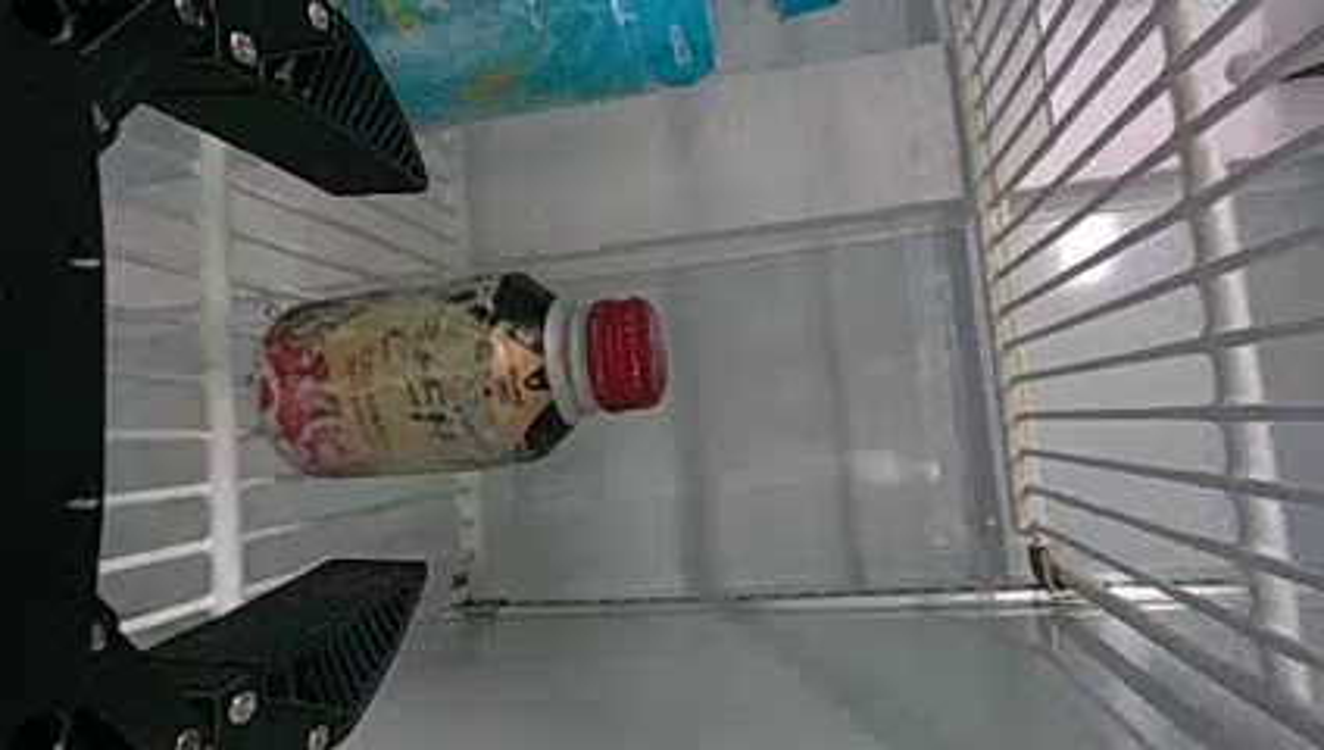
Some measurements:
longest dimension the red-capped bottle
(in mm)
Roughly 132 mm.
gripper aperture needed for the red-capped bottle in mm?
Roughly 59 mm.
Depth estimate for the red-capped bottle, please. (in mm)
Roughly 205 mm.
